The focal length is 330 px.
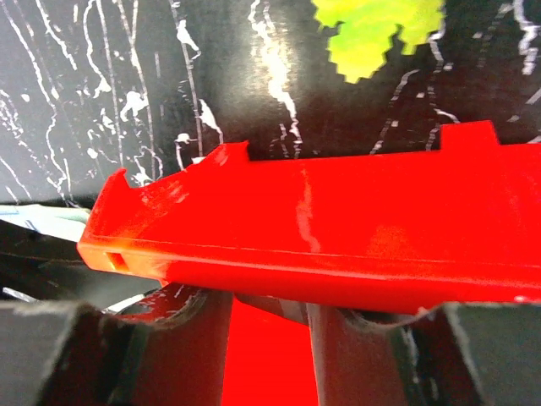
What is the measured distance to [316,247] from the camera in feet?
0.27

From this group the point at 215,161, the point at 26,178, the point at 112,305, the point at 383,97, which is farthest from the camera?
the point at 26,178

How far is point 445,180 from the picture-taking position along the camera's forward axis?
0.09 meters

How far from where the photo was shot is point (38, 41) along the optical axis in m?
0.16

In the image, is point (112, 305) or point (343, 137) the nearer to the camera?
point (343, 137)

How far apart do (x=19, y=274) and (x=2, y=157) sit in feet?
0.44

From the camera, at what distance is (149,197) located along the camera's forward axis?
124mm

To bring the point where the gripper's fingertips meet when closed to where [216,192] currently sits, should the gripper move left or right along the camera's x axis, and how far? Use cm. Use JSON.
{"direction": "left", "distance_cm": 1.9}

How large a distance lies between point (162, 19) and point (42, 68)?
0.286 ft

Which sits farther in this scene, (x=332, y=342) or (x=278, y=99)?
(x=278, y=99)

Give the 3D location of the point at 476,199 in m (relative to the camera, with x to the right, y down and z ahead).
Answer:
(0.052, -0.002, 0.084)

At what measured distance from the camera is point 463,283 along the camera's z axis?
67mm

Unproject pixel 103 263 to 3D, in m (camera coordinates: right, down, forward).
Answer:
(-0.054, 0.018, 0.104)

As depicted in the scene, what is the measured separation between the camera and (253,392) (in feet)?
0.52

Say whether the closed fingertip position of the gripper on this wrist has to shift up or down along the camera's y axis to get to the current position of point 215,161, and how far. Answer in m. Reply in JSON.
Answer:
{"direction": "up", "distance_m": 0.038}

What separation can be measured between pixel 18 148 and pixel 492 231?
0.893ft

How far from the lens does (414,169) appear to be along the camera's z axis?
0.341 ft

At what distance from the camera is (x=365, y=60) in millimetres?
112

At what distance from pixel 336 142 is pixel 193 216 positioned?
65mm

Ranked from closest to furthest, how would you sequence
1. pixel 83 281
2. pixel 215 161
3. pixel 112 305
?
pixel 215 161 → pixel 83 281 → pixel 112 305

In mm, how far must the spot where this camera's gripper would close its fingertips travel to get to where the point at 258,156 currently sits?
43

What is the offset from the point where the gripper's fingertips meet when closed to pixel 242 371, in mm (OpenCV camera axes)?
(-14, 65, 18)

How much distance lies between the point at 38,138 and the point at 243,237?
189 mm

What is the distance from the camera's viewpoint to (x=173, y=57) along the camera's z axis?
0.14 m

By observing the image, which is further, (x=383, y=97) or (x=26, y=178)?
(x=26, y=178)

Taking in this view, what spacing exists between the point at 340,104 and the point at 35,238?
15.5cm

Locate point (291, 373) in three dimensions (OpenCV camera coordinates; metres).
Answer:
(0.008, 0.081, 0.161)
